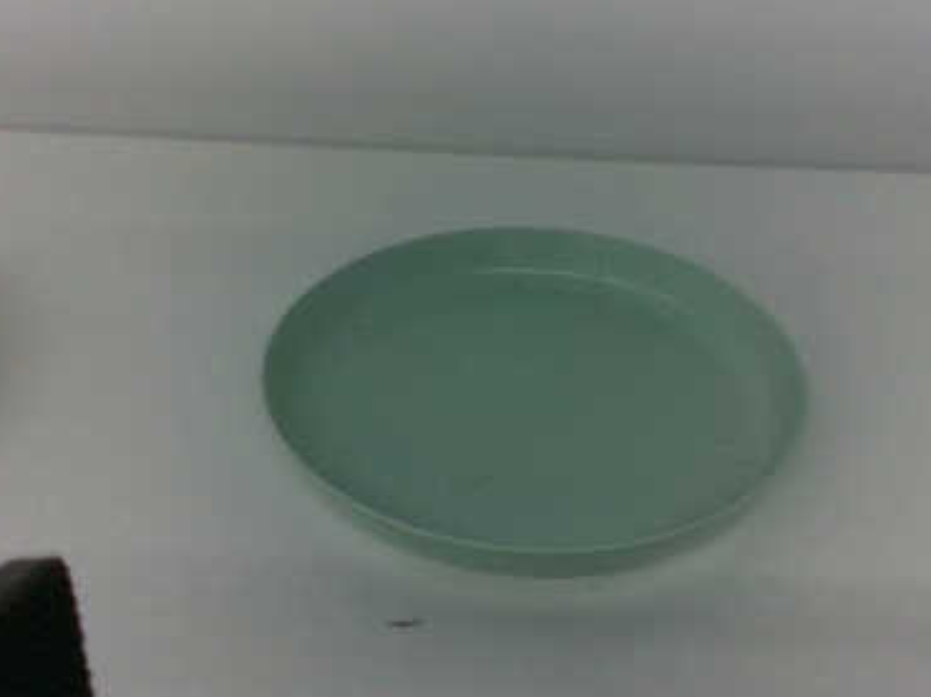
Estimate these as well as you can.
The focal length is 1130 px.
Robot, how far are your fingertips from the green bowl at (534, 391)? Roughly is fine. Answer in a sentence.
The distance separating the green bowl at (534, 391) from the fingertips is 30 centimeters.

